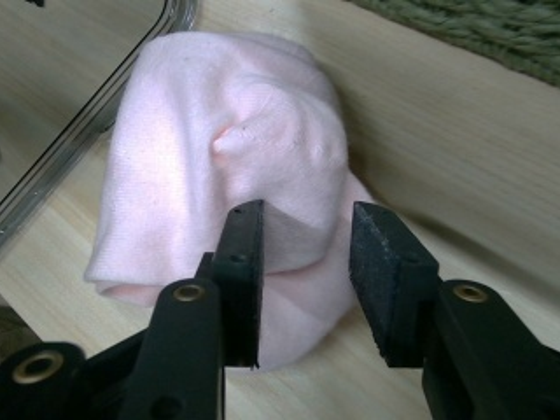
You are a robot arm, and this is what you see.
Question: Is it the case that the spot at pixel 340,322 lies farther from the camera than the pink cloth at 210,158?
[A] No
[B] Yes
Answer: B

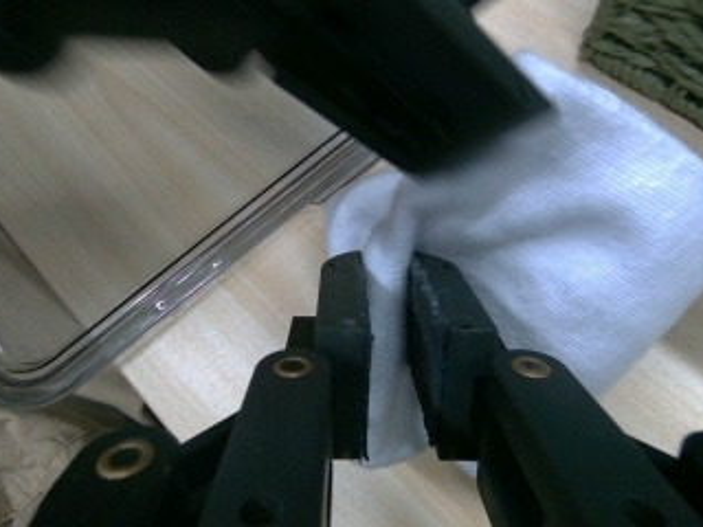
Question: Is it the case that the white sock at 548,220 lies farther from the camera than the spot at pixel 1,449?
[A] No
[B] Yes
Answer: A

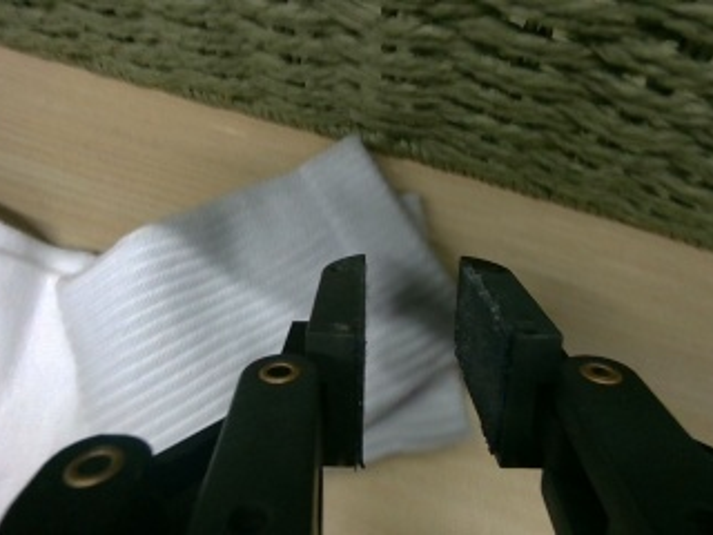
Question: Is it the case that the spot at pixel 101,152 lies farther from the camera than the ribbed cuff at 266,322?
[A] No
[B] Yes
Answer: B

